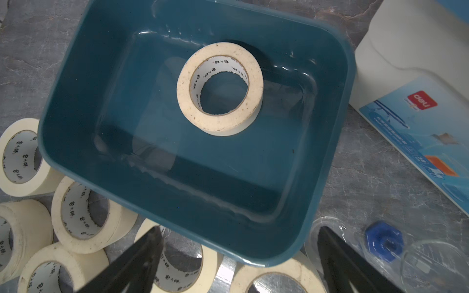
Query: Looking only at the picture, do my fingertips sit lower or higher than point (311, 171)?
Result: lower
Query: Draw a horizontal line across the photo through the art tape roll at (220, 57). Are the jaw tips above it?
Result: no
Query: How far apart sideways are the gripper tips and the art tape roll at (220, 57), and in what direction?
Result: left 0.026m
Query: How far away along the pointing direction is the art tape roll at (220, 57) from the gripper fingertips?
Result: 0.186m
